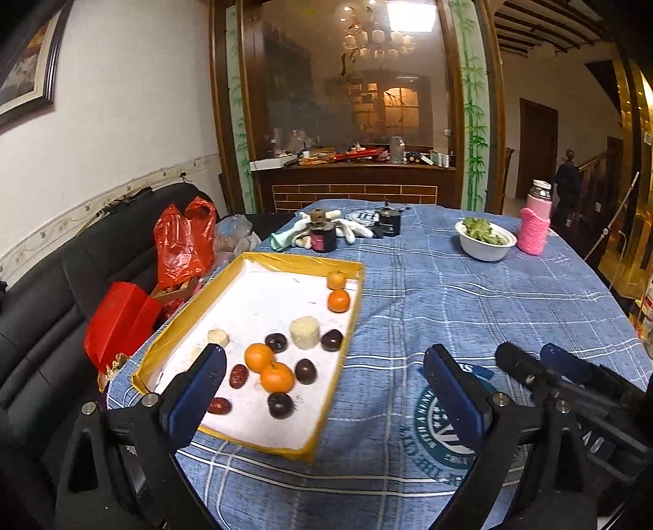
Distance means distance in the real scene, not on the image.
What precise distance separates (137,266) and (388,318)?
3.703ft

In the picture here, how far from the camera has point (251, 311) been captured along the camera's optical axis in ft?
1.240

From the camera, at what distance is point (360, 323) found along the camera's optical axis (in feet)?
1.111

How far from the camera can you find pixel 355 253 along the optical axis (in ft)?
1.714

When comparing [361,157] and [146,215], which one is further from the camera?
[361,157]

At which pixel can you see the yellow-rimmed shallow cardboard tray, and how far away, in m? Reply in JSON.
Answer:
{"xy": [351, 326], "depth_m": 0.302}

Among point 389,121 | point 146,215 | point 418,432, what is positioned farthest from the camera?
point 389,121

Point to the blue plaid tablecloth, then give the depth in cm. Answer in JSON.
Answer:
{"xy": [449, 294], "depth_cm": 36.8}

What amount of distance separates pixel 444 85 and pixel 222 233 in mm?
1482

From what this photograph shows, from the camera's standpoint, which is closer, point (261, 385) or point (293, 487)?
point (293, 487)

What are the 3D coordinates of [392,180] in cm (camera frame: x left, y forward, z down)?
(-36.1, 125.1, -50.4)

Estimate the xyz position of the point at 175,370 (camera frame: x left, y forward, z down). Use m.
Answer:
(0.197, 0.271, 0.127)

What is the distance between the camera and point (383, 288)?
419mm

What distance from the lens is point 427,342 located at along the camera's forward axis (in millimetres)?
296

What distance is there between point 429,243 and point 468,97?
1.178 metres

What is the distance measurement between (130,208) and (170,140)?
599 millimetres

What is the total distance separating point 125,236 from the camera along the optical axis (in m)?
0.896

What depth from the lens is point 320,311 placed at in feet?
1.227

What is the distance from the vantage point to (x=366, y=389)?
25.6 cm
